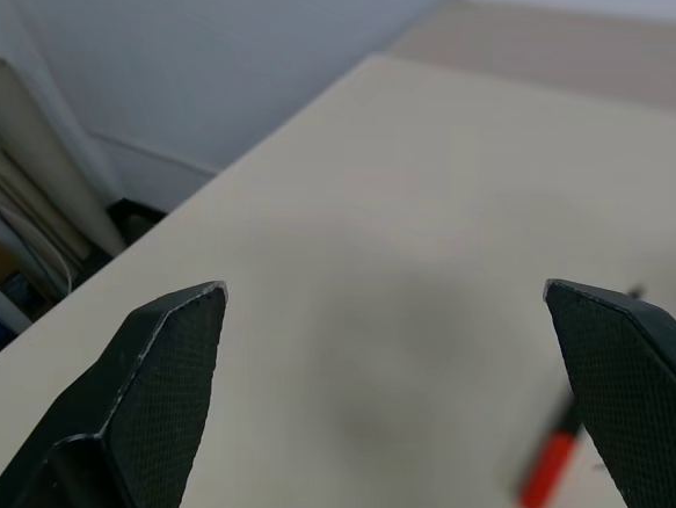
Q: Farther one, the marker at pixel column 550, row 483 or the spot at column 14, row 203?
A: spot at column 14, row 203
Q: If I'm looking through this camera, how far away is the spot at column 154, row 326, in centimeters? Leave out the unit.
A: 7.2
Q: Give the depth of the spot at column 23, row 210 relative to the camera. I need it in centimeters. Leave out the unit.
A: 107.3
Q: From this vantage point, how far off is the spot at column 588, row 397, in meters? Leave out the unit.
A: 0.084
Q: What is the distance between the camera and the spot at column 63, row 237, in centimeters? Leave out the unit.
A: 116.9
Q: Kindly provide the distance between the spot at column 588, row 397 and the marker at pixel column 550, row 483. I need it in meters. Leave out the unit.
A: 0.109
